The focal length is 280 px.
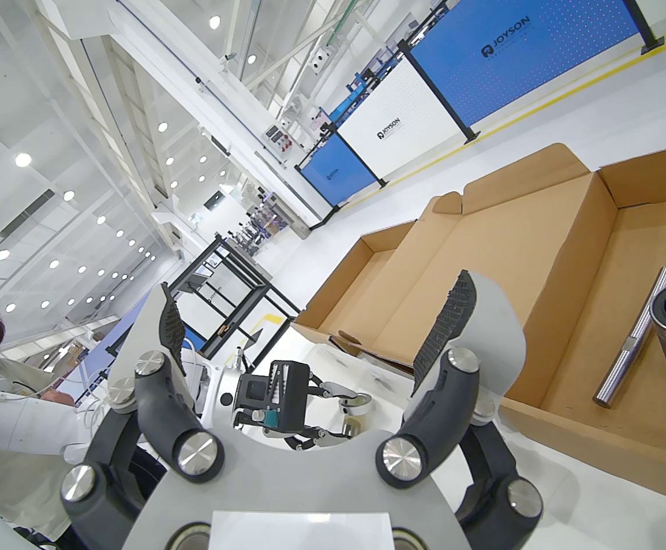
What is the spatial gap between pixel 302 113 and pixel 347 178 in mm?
2060

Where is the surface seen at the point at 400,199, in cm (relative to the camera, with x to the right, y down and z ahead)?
(73.1, -78.8, 313.9)

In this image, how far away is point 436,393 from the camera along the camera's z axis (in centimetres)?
7.4

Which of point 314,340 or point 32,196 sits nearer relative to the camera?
point 314,340

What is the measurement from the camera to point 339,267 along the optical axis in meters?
0.756

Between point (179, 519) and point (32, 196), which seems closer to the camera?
point (179, 519)

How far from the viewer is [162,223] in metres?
5.223

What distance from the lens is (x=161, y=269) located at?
18.040ft

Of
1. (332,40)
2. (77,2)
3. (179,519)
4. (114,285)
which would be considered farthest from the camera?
(114,285)

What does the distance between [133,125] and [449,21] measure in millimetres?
4642

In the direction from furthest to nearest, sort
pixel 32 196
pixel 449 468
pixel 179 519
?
pixel 32 196, pixel 449 468, pixel 179 519

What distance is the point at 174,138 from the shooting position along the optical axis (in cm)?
476.8

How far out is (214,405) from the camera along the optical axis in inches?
13.23

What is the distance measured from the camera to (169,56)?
3101 millimetres

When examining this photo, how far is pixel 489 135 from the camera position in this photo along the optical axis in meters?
2.592

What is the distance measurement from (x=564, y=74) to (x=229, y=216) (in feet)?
16.922

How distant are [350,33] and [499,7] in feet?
10.378

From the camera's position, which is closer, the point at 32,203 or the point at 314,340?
the point at 314,340

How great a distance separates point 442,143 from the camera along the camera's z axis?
11.084 ft

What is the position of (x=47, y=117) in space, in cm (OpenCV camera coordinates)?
(-351.5, -195.2, 303.2)

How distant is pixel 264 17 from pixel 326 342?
230.84 inches

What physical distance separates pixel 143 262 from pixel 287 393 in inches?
251.57

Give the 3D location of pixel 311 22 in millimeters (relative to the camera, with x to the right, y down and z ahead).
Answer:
(-357, -4301, 4613)
